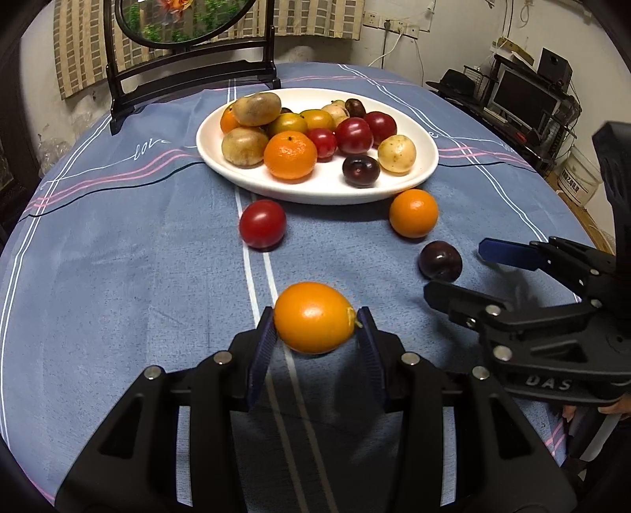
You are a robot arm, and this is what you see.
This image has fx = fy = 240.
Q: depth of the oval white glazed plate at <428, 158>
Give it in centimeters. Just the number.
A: 21.3
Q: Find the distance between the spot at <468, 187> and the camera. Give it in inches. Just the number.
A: 9.3
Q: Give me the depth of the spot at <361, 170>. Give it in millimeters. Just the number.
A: 187
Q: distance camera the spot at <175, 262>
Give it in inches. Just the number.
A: 5.8
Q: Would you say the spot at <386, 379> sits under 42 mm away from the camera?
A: no
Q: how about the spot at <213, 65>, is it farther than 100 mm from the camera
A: yes
